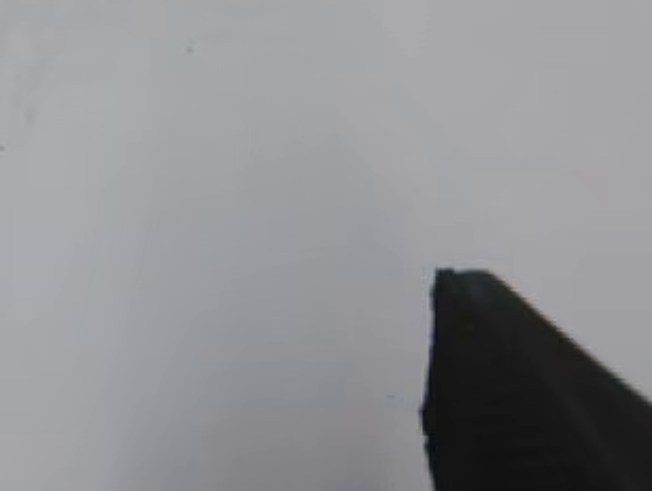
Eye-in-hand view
What is the distance between the camera and the spot at (383, 171)?
Answer: Depth: 42.2 cm.
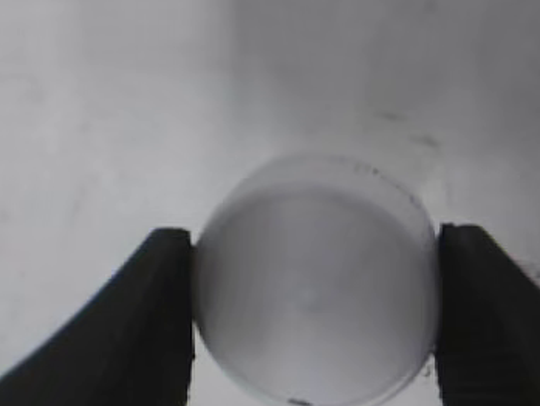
What is the distance between the camera and the cap at (314, 281)?
Answer: Depth: 11.3 cm.
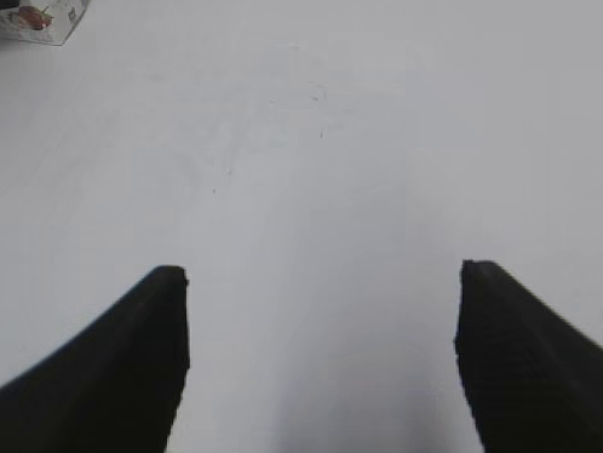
What is the distance between the camera and the spot at (206, 372)?
Answer: Depth: 35.3 cm.
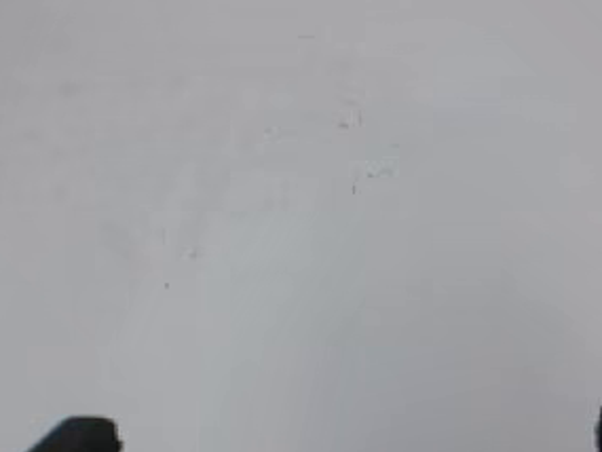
What is the distance between the camera and the spot at (385, 108)?
Answer: Depth: 48.4 cm.
